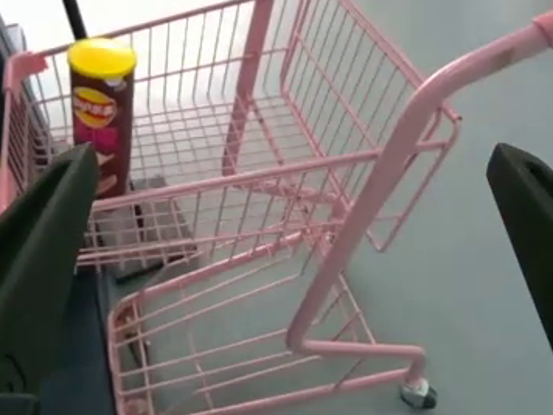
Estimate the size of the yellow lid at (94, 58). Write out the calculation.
Real span: about 6.5 cm
Endpoints: (69, 58), (135, 58)
Apparent span = 135 - 69 = 66 px
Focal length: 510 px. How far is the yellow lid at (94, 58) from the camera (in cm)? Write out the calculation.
Distance from the camera = focal length * real span / apparent span = 510 * 6.5 / 66 = 50.2 cm
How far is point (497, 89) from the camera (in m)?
1.83
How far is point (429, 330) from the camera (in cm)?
125.5
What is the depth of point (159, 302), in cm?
119.3
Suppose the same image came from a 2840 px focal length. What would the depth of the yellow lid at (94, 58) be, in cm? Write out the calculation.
Distance from the camera = focal length * real span / apparent span = 2840 * 6.5 / 66 = 279.7 cm
